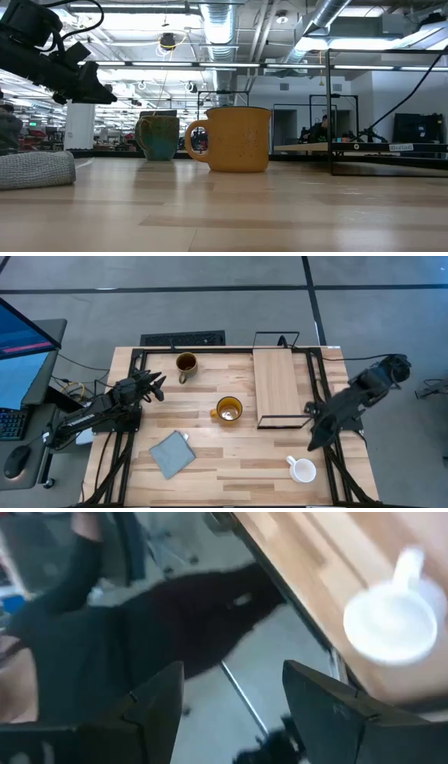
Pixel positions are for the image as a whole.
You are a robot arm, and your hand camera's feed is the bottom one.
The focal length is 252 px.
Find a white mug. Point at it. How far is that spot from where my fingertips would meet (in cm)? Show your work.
Where the fingertips would meet: at (233, 668), depth ≈ 10.9 cm
White mug: at (390, 620), depth ≈ 32.8 cm
Forward = object depth - fingertip depth = 32.8 - 10.9 = 21.9 cm
Right of the fingertips ≈ 22.9 cm
Down from the fingertips ≈ -2.5 cm
Distance = √(forward² + right² + down²) = √(21.9² + 22.9² + (-2.5)²) = 31.8 cm
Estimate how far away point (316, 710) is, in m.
0.079
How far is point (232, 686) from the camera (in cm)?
201.0
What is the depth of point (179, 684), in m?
0.094
